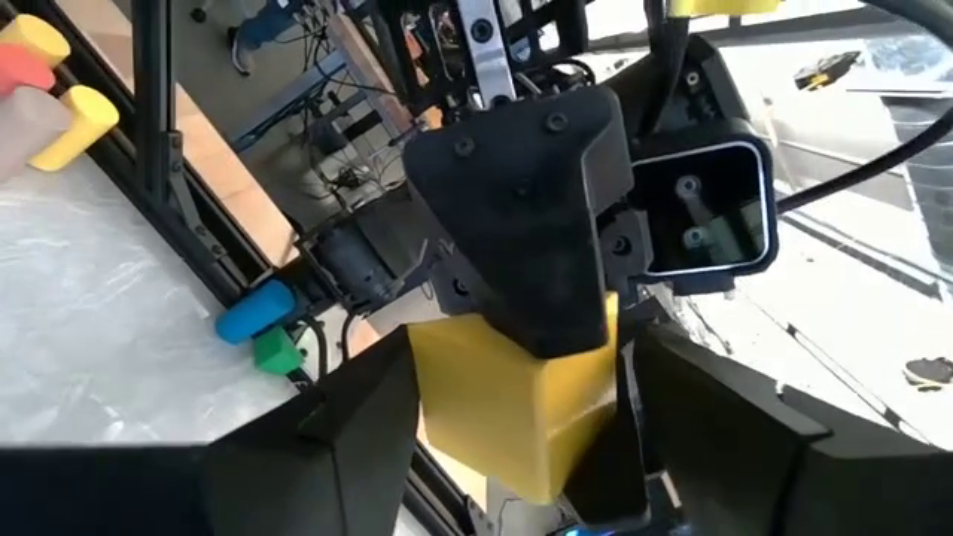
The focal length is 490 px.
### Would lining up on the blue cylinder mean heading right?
No

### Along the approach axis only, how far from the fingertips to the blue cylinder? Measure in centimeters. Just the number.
27.1

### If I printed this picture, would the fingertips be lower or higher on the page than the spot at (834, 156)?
Lower

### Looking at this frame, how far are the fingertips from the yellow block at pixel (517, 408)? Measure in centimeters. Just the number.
2.0

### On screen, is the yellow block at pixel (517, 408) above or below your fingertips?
Below

